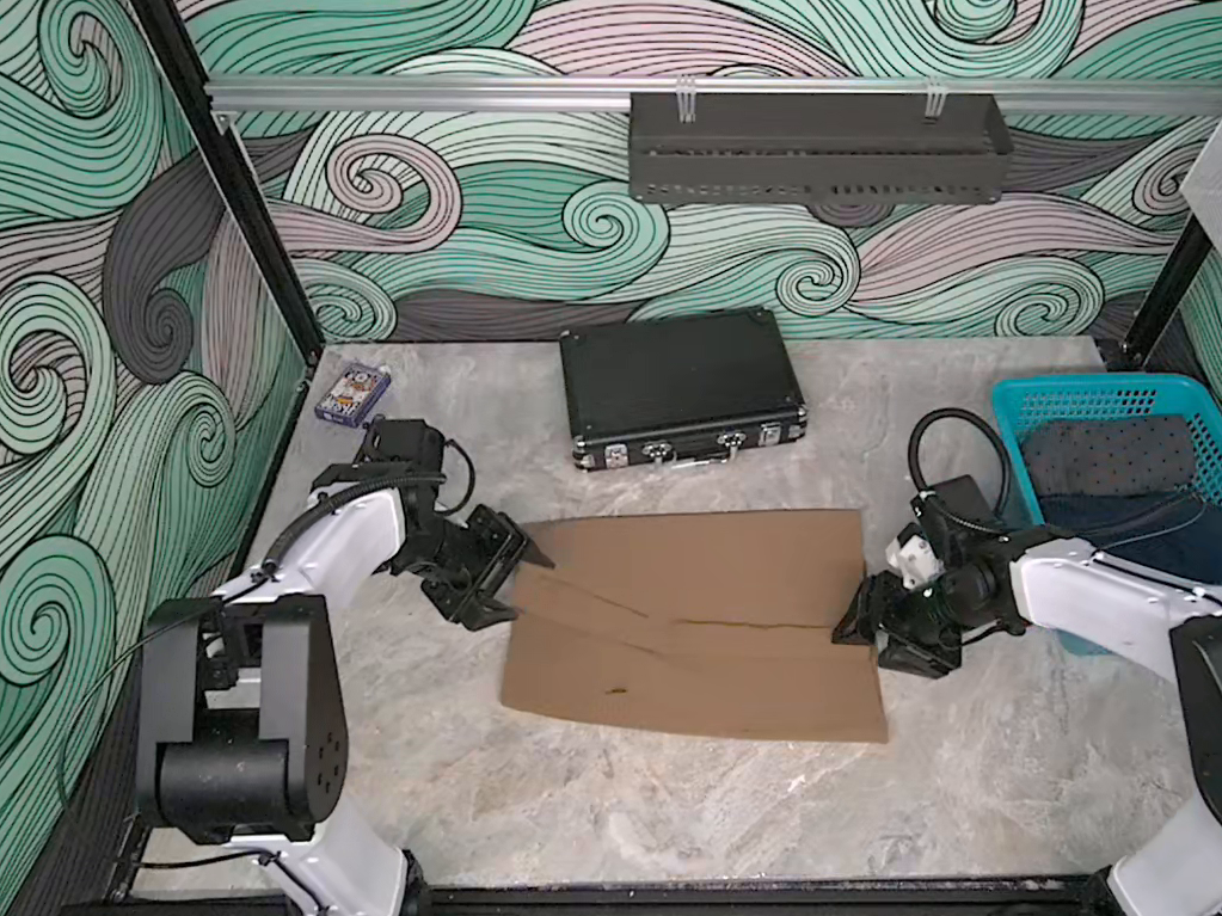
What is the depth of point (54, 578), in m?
0.784
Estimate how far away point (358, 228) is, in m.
1.137
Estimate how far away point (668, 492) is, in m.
1.081
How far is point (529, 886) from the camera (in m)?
0.805
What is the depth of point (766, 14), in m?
0.921
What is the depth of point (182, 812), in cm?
46.4
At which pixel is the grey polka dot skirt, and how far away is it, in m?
(1131, 454), 1.030 m
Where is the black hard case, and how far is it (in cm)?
(668, 389), 112.9 cm
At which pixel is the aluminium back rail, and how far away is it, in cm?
(228, 93), 96.7 cm
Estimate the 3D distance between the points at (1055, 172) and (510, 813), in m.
0.953
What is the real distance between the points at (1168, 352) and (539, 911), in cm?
106.0
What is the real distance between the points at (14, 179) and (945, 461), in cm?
100.5
